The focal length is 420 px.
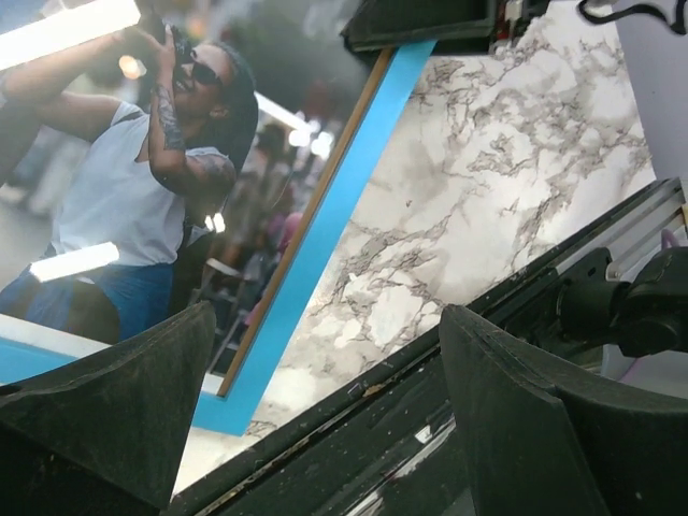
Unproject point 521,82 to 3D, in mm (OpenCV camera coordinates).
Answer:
(183, -190, 438)

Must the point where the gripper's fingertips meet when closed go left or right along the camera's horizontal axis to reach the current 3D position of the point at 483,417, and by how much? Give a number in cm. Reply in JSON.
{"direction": "right", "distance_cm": 4.1}

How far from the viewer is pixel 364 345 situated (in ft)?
1.085

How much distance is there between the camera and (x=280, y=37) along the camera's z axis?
9.30 inches

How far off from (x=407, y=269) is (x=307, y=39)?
19.0 cm

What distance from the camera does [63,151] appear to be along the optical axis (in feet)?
0.701

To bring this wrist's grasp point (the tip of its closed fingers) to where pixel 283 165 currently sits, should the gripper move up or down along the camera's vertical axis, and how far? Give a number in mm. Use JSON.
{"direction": "up", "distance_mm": 77}

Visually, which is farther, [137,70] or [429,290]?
[429,290]

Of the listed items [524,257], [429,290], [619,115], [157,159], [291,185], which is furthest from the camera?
[619,115]

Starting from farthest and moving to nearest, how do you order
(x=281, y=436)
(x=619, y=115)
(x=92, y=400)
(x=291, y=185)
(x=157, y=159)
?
(x=619, y=115)
(x=281, y=436)
(x=291, y=185)
(x=157, y=159)
(x=92, y=400)

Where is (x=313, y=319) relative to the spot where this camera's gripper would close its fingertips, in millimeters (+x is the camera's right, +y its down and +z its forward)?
(-18, 23, 161)

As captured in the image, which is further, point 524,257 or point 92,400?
point 524,257

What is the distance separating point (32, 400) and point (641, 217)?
647 mm

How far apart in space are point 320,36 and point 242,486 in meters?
0.291

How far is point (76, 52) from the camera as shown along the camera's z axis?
20.9 centimetres

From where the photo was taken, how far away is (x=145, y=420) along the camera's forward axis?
9.9 cm

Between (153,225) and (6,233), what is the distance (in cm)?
6.9

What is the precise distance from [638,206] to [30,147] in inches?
24.81

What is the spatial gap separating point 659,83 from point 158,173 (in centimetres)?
63.2

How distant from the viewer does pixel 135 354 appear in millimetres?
97

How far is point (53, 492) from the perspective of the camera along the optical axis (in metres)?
0.069

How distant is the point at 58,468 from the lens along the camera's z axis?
0.227 feet

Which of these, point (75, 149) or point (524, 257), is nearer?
point (75, 149)

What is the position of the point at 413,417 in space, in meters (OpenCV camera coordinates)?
(0.056, 0.129, 0.351)

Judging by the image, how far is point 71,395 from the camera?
0.074 metres

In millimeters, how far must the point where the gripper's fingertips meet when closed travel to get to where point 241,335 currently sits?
128

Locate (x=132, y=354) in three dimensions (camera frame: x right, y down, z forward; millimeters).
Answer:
(-50, 21, 97)
